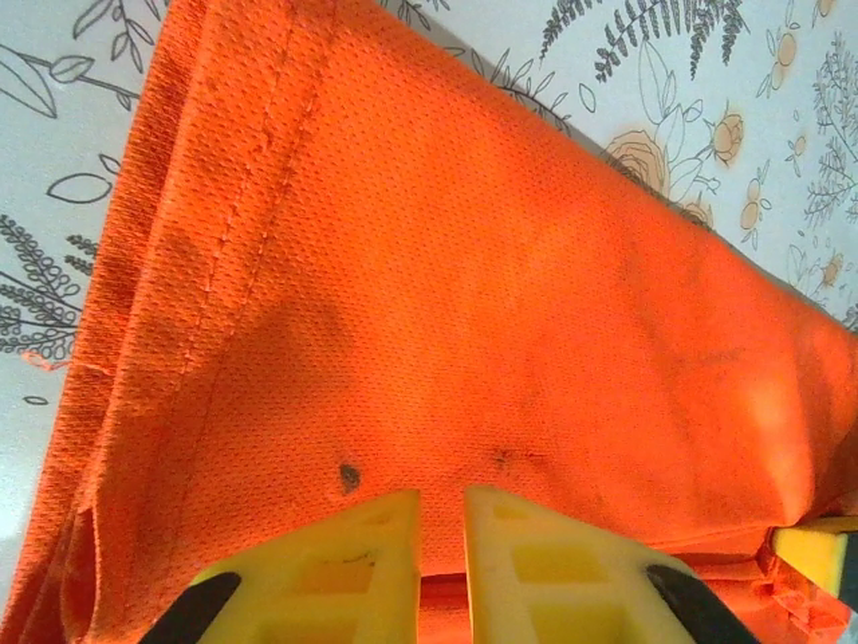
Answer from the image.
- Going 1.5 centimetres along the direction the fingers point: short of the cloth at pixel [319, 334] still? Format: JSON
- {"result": true}
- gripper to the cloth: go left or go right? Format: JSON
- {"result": "left"}
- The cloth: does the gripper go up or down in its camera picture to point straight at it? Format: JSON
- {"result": "up"}
